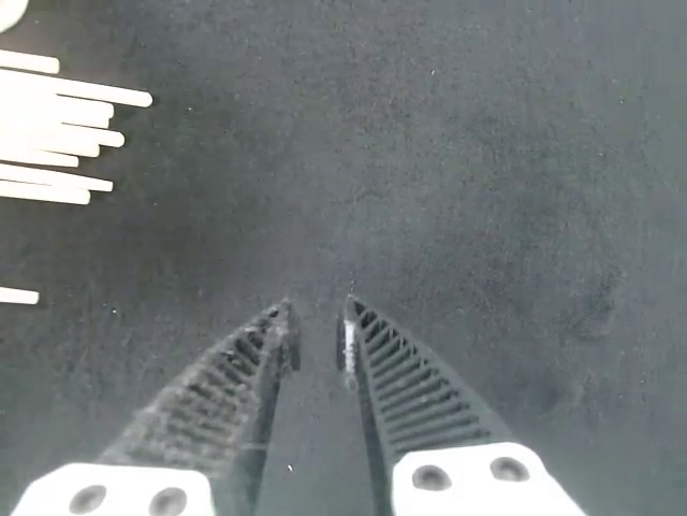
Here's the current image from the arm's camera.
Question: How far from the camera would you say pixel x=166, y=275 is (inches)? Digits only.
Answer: 7.7

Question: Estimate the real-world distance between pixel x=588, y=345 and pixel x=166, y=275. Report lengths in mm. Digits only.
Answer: 199

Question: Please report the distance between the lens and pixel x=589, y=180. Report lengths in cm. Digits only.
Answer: 24.9

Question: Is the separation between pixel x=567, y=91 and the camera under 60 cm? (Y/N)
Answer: Y.

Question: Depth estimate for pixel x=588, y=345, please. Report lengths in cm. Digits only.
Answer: 23.9

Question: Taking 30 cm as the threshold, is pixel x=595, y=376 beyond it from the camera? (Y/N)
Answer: N.

